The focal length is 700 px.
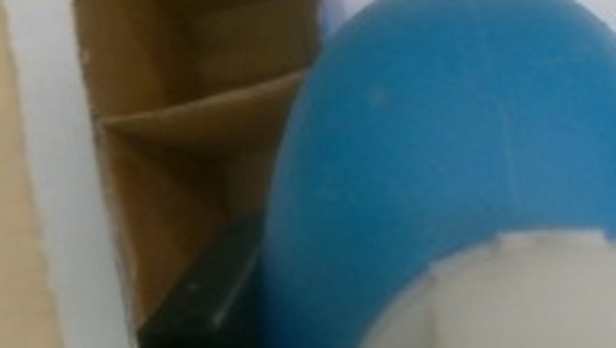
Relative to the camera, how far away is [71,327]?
0.48m

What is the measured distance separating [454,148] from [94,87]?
0.818 ft

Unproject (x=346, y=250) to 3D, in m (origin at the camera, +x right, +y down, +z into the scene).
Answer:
(0.004, 0.008, 0.076)

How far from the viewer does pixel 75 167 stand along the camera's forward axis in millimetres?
484

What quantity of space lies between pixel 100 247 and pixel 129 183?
182mm

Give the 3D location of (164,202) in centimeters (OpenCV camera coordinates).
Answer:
(-6.6, 1.4, 34.0)

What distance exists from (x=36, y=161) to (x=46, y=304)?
0.10 m

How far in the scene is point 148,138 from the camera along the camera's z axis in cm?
32.6

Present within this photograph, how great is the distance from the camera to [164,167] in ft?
1.14

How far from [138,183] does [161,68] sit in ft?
0.30

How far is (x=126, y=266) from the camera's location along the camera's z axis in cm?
29.6

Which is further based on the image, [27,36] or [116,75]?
[27,36]

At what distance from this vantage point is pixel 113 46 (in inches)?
12.99

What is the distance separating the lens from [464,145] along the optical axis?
0.245 ft

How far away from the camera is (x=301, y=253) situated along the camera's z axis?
0.265 ft

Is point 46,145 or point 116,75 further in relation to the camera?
point 46,145

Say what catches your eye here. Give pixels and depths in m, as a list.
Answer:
- cardboard divider (196,116): 0.308 m
